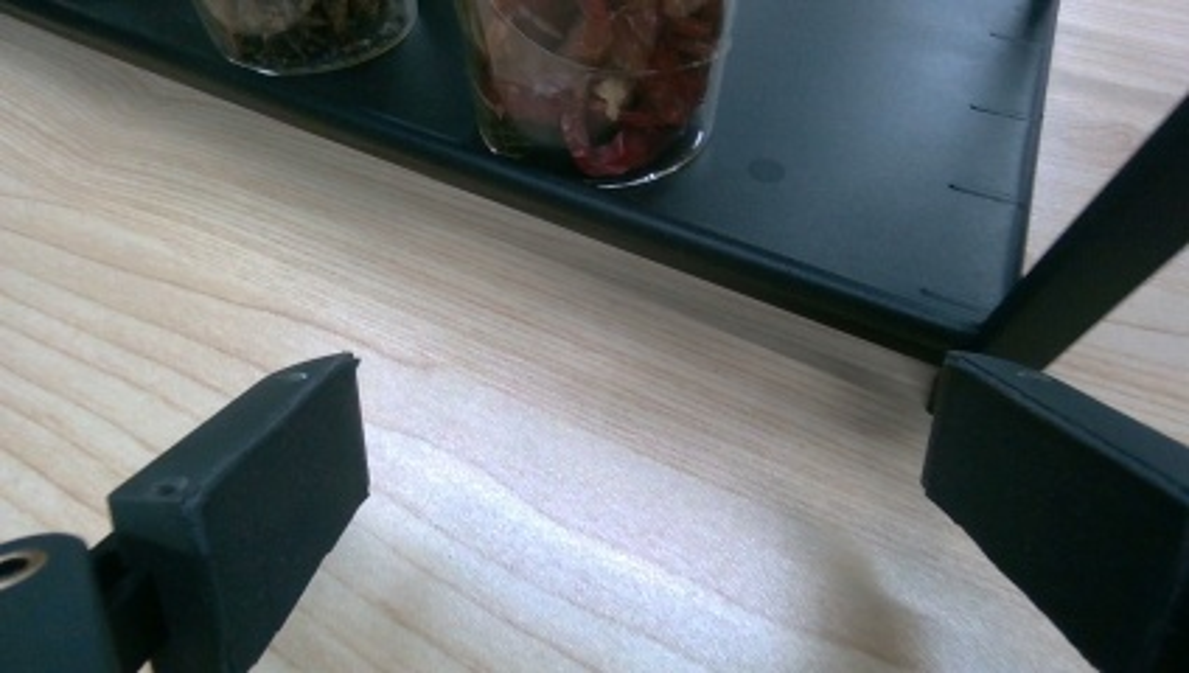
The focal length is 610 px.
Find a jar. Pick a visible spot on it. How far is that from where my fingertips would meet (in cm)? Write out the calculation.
Where the fingertips would meet: at (641, 371), depth: about 11.2 cm
Jar: at (595, 71), depth: about 13.5 cm
Ahead = object depth - fingertip depth = 13.5 - 11.2 = 2.3 cm
Right of the fingertips: about -0.8 cm
Down from the fingertips: about -6.5 cm
Total distance = sqrt(ahead^2 + right^2 + down^2) = sqrt(2.3^2 + (-0.8)^2 + (-6.5)^2) = 6.9 cm
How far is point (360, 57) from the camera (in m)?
0.186
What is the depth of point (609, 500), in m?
0.115
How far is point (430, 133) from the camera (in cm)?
15.5
